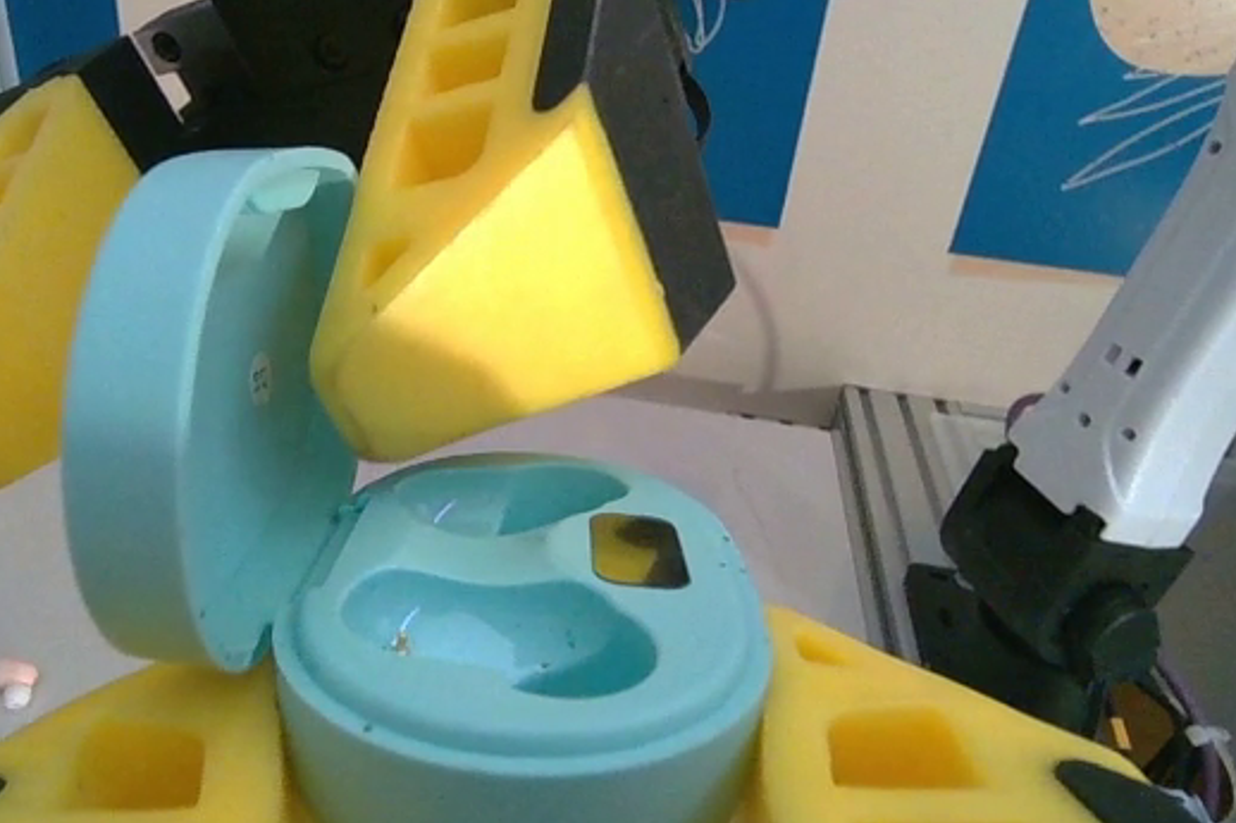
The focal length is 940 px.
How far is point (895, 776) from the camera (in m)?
0.075
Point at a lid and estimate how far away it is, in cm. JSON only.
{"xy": [192, 397], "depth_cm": 6.7}
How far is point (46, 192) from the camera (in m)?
0.133
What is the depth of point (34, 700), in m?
0.448
